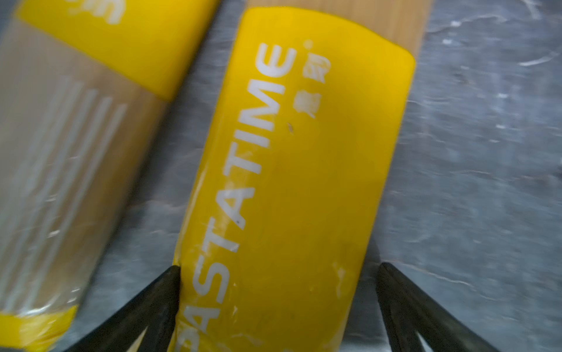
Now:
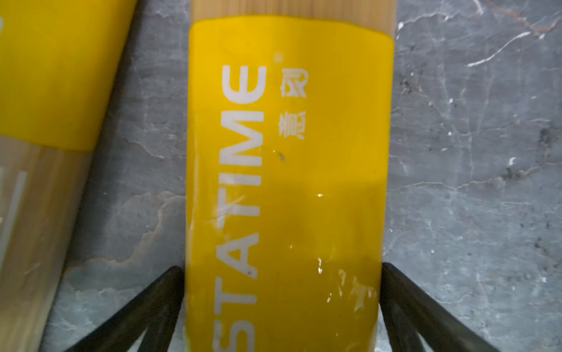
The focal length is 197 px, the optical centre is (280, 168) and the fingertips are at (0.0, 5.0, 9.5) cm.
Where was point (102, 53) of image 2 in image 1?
[194, 22]
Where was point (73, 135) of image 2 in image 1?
[162, 83]
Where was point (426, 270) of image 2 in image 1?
[469, 261]
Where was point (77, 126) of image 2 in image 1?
[165, 77]
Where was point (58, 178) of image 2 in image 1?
[143, 118]
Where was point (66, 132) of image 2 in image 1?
[158, 79]
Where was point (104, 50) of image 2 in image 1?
[195, 20]
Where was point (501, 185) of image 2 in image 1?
[553, 184]
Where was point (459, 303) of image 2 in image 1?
[504, 301]
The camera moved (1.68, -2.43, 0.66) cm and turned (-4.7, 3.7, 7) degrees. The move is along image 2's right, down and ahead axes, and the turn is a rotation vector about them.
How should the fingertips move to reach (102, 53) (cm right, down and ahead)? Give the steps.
Same point in image 1: (194, 22)
Lens distortion: small, but non-square pixels can throw off triangulation
Depth by eye ≈ 8.0 cm
Right of the camera ≈ -7.3 cm
Down from the camera ≈ -4.4 cm
Offset = (right, down, depth) − fingertips = (-7.3, -4.4, 8.0) − (0.0, 5.0, 9.5) = (-7.3, -9.4, -1.5) cm
Between the fingers? no
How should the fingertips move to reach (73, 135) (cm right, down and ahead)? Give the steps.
Same point in image 1: (162, 83)
Lens distortion: small, but non-square pixels can throw off triangulation
Depth by eye ≈ 7.9 cm
Right of the camera = (x − centre x) × depth ÷ focal length = (73 − 280) × 7.9 ÷ 197 = -8.3 cm
Down from the camera = (y − centre y) × depth ÷ focal length = (135 − 168) × 7.9 ÷ 197 = -1.3 cm
Offset = (right, down, depth) − fingertips = (-8.3, -1.3, 7.9) − (0.0, 5.0, 9.5) = (-8.3, -6.3, -1.6) cm
Between the fingers? no
